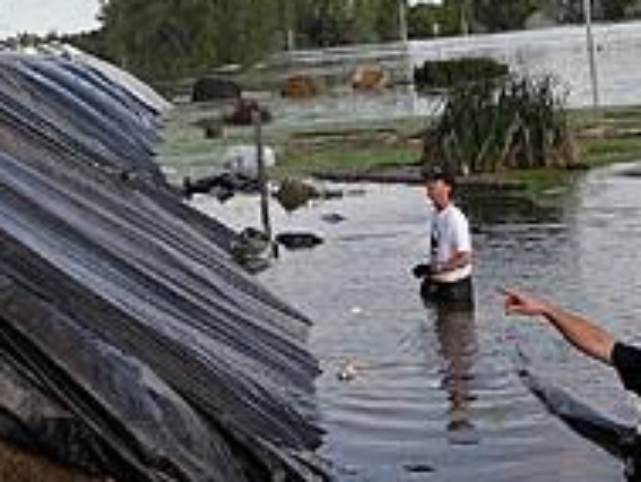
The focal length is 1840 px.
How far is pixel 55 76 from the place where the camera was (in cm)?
1753

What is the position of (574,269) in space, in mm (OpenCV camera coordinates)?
(2289, 257, 17258)

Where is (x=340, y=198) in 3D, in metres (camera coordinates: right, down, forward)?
(0.27, -0.59, 25.65)

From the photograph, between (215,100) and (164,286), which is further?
(215,100)

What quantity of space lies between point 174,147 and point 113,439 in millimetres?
32830

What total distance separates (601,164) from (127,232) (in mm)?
18800

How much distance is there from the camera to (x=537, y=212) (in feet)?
74.9

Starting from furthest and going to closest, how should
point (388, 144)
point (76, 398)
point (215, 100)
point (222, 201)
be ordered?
point (215, 100) > point (388, 144) > point (222, 201) > point (76, 398)

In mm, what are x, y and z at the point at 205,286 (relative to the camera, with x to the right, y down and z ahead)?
(-696, 277, 11131)

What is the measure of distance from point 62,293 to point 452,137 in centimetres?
2150

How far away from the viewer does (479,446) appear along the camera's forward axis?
10241 millimetres

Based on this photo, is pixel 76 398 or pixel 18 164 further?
pixel 18 164

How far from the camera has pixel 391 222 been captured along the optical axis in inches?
873

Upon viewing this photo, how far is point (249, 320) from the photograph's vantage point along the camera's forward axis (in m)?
11.5

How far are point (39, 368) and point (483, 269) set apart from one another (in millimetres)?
11087

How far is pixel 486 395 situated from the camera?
11567mm

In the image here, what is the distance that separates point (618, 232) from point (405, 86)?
176 ft

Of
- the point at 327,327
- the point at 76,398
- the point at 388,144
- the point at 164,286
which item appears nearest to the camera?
the point at 76,398

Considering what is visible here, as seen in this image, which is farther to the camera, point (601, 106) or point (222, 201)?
point (601, 106)

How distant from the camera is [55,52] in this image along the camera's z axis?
2069 centimetres

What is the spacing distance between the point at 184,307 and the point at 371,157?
75.4 ft

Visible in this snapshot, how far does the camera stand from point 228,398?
8405mm

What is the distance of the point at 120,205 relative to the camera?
1201cm
